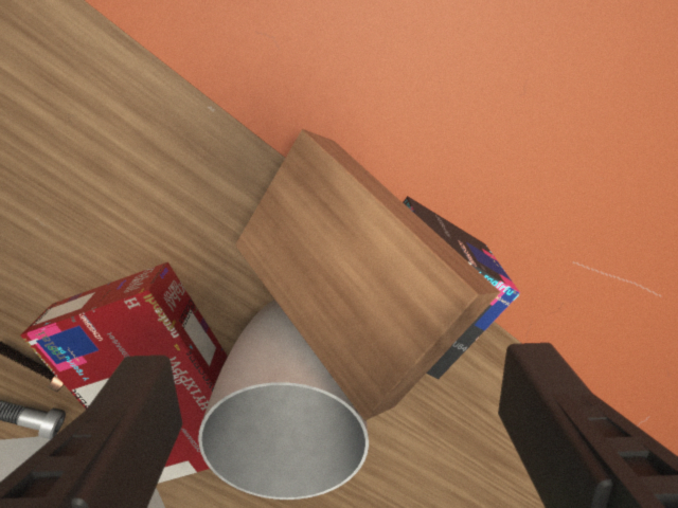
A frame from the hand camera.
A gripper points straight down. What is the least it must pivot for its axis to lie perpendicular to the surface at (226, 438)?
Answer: 88°
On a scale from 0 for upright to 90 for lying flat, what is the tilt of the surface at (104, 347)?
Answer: 90°
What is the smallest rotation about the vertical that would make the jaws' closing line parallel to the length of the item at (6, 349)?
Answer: 44°
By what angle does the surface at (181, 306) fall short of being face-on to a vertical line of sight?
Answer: 90°
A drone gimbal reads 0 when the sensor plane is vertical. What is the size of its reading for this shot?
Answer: 63°
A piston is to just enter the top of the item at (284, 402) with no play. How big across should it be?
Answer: 61 mm
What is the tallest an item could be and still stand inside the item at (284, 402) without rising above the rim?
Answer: 64 mm
